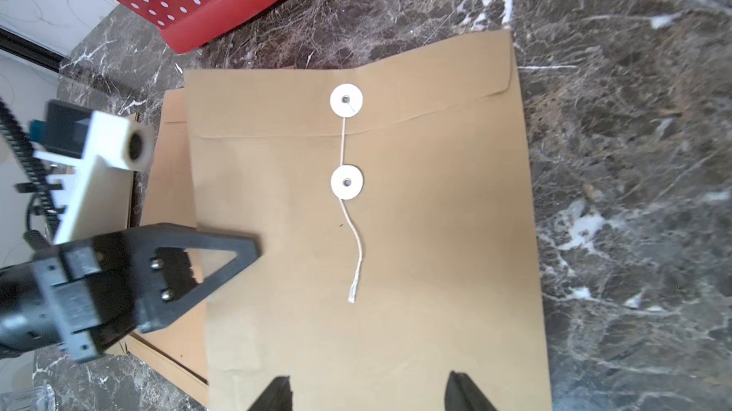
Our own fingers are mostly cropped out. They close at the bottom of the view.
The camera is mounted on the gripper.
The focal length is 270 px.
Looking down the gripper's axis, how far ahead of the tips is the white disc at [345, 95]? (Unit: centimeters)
18.3 centimetres
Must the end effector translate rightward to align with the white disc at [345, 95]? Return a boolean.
False
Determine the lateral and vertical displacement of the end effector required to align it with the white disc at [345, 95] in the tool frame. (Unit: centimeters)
Left by 2.2 centimetres, up by 8.4 centimetres
